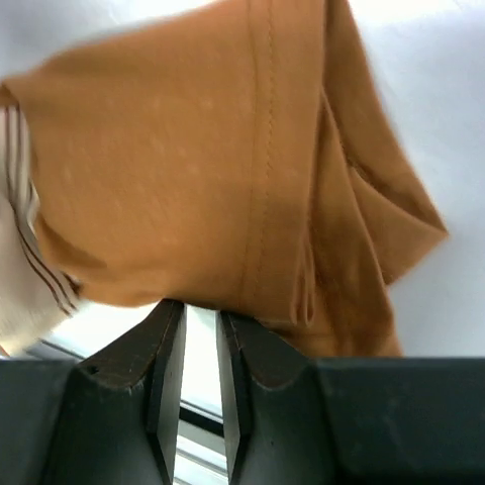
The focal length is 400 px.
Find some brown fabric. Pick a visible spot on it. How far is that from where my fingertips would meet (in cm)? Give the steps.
Where the fingertips would meet: pixel (194, 291), depth ~ 14.9 cm
Brown fabric: pixel (220, 167), depth ~ 11.1 cm
Ahead = object depth - fingertip depth = 11.1 - 14.9 = -3.8 cm
Right of the fingertips ~ 0.8 cm
Down from the fingertips ~ -3.9 cm
Distance = sqrt(ahead**2 + right**2 + down**2) = sqrt((-3.8)**2 + 0.8**2 + (-3.9)**2) = 5.5 cm
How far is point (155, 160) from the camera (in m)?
0.117
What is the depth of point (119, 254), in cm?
13.2
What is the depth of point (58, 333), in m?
0.199
